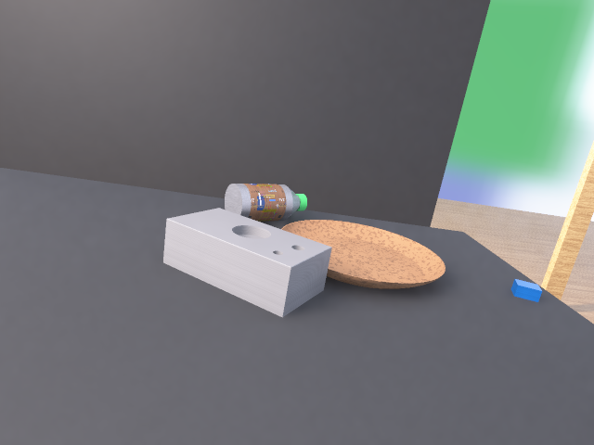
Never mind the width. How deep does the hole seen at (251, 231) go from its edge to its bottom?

1 cm.

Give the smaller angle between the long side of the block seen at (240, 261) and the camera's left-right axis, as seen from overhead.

31 deg.

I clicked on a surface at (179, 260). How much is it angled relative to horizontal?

90 deg.

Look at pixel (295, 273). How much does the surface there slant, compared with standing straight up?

0 deg.

